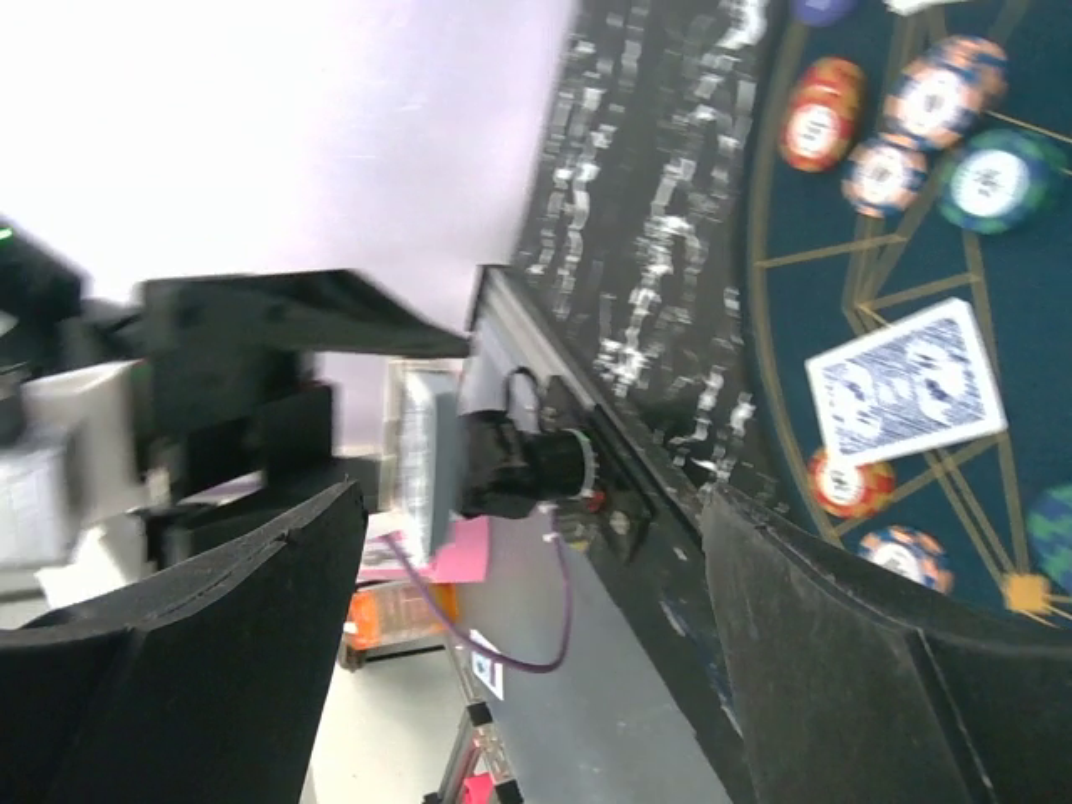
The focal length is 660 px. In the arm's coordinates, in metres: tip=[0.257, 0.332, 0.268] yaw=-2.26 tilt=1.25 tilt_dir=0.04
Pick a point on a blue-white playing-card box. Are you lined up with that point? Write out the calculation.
Blue-white playing-card box: at (907, 389)
Where the gripper would land if lowered vertically: right of the image
Offset right in the image ≈ -0.076 m
Offset up in the image ≈ 0.017 m
Image right, in the arm's axes = (cos(yaw), sin(yaw)) = (cos(-2.26), sin(-2.26)) = (-0.636, -0.772)
Image up, in the arm's axes = (-sin(yaw), cos(yaw)) = (0.772, -0.636)
Move = offset right × image right + offset up × image up = -0.076 × (-0.636, -0.772) + 0.017 × (0.772, -0.636) = (0.061, 0.048) m
New position = tip + move = (0.257, 0.332) + (0.061, 0.048) = (0.318, 0.380) m
Distance to move = √(0.061² + 0.048²) = 0.078 m
Lined up (within 0.02 m)? 0.078 ≥ 0.02, so no
